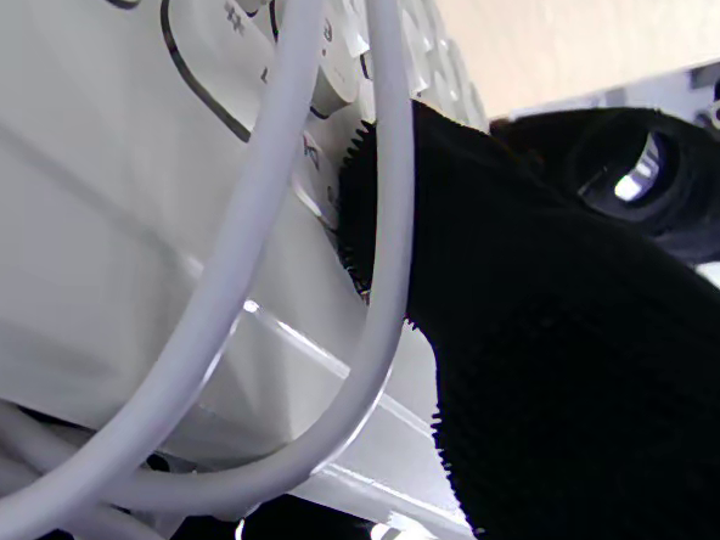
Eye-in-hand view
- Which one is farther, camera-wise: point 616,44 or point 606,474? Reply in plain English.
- Point 616,44 is the more distant one.
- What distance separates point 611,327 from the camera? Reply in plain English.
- About 7.2 centimetres.
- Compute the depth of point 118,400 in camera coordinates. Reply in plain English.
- It's about 6.8 centimetres away.
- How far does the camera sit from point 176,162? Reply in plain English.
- Depth: 8.4 centimetres.
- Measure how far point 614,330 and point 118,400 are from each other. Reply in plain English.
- Best guess: 5.2 centimetres.
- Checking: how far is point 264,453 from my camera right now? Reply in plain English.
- Roughly 8.4 centimetres.
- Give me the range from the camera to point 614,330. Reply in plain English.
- About 7.2 centimetres.
